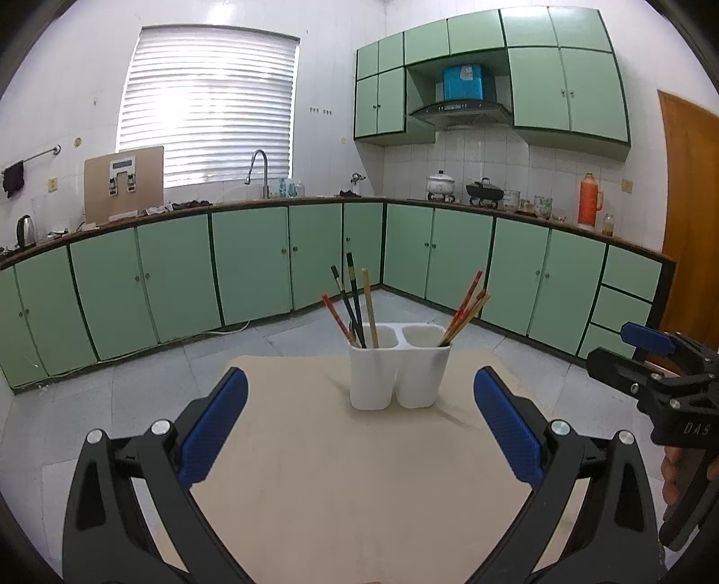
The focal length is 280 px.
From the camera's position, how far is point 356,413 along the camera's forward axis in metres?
0.404

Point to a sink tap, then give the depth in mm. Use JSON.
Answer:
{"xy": [265, 185], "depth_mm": 1864}

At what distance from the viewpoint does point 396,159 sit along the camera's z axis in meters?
2.633

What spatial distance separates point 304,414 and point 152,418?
3.213 feet

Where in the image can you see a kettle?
(24, 228)

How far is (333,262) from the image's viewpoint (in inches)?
78.03

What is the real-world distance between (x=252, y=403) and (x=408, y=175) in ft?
8.700

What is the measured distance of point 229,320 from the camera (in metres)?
1.561

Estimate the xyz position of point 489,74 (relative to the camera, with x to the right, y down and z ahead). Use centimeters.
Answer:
(103.3, -178.4, 151.6)

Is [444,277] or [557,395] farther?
[444,277]

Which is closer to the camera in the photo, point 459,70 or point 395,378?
point 395,378

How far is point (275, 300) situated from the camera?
1.730 m

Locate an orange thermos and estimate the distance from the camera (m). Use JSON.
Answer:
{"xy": [588, 199], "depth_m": 1.127}

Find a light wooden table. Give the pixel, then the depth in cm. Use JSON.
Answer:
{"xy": [314, 471], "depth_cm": 29.6}

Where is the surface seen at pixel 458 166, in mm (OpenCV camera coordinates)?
(859, -1139, 2149)

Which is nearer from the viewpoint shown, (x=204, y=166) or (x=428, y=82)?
(x=204, y=166)

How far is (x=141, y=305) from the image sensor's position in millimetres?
1150

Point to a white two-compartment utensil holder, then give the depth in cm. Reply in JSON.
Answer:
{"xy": [397, 368], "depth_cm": 38.6}

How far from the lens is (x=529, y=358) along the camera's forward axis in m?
1.395

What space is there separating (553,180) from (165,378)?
2.784 m

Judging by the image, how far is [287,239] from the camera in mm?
1662

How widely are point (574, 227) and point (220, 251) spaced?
78.29 inches
